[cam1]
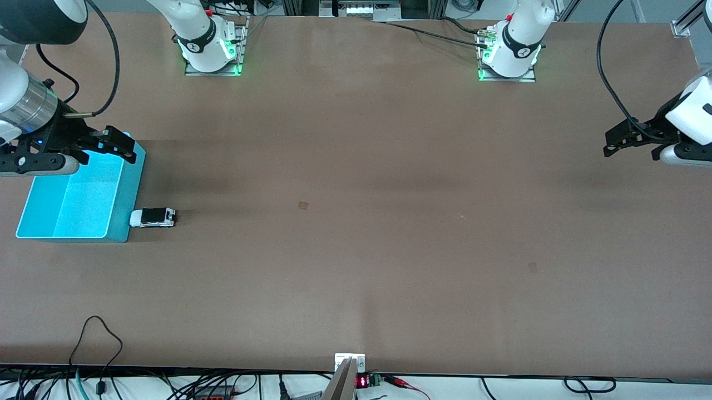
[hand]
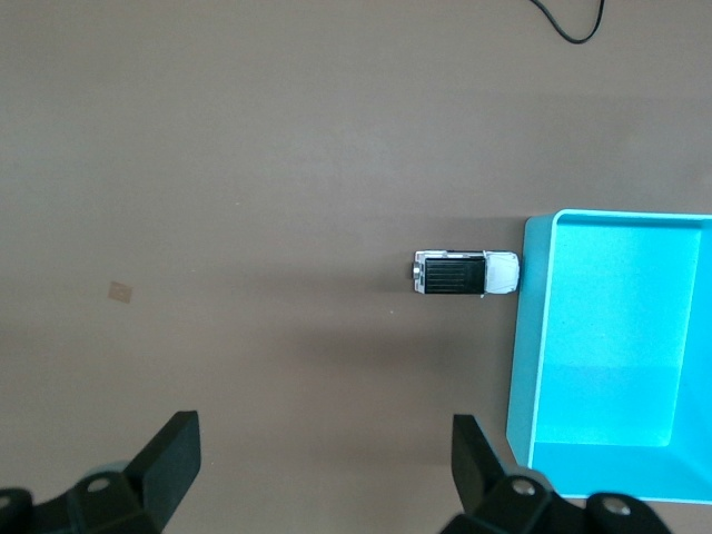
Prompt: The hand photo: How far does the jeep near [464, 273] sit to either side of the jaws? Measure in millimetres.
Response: Right: 137 millimetres.

